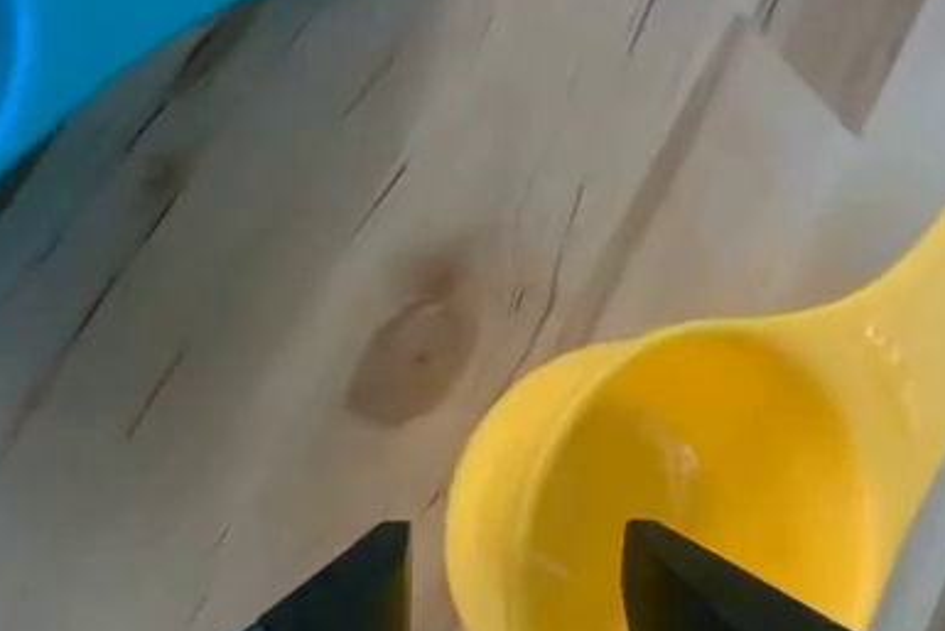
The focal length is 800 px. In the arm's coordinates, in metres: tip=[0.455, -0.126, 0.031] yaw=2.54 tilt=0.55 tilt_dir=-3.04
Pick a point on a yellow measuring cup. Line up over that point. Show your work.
Yellow measuring cup: at (757, 465)
Where the gripper would land: (524, 559)
Offset right in the image: about 0.054 m
Offset up in the image: about 0.011 m
Image right, in the arm's axes = (cos(yaw), sin(yaw)) = (cos(2.54), sin(2.54)) = (-0.824, 0.566)
Image up, in the arm's axes = (-sin(yaw), cos(yaw)) = (-0.566, -0.824)
Move = offset right * image right + offset up * image up = 0.054 * (-0.824, 0.566) + 0.011 * (-0.566, -0.824) = (-0.051, 0.021) m
Goal = tip + move = (0.455, -0.126) + (-0.051, 0.021) = (0.404, -0.105) m
Length of the move = sqrt((-0.051)^2 + 0.021^2) = 0.055 m
Lined up to begin with (within 0.02 m)? 0.055 >= 0.02, so no
